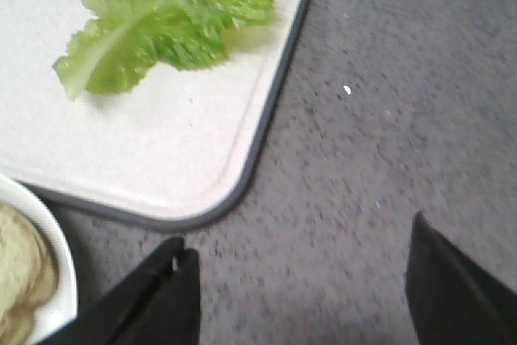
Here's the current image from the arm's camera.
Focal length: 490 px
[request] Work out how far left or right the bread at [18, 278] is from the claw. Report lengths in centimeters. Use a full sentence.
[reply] To be in line with the bread at [18, 278], the fingertips should slide 13.0 cm to the left.
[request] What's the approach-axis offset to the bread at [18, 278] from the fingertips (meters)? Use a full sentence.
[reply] Looking down the gripper's axis, the fingertips are behind the bread at [18, 278] by 0.092 m.
